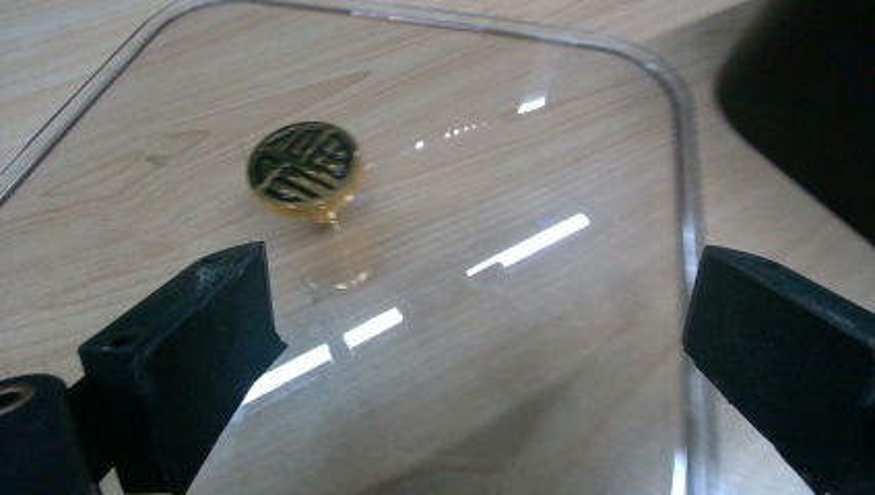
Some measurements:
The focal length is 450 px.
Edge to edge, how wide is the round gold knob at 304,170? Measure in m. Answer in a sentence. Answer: To fit around the round gold knob at 304,170, the fingers should spread 0.032m.
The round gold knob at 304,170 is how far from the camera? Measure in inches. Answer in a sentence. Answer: The distance between the lens and the round gold knob at 304,170 is 5.0in.
